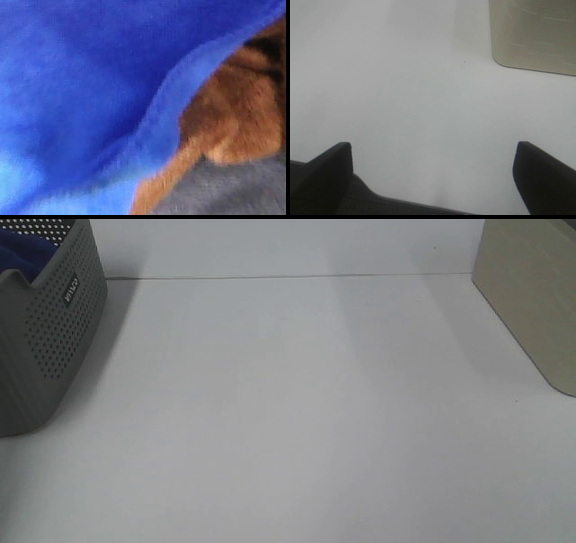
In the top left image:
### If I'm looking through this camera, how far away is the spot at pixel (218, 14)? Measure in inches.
Somewhere near 6.4 inches.

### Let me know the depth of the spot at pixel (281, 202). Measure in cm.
Close to 18.9 centimetres.

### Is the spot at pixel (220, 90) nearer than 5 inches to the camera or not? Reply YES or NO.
NO

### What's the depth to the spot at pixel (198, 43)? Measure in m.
It's 0.166 metres away.

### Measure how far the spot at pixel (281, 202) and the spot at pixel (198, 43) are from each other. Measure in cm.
It's about 6.8 centimetres.

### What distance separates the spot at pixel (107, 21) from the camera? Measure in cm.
Its depth is about 17.4 centimetres.

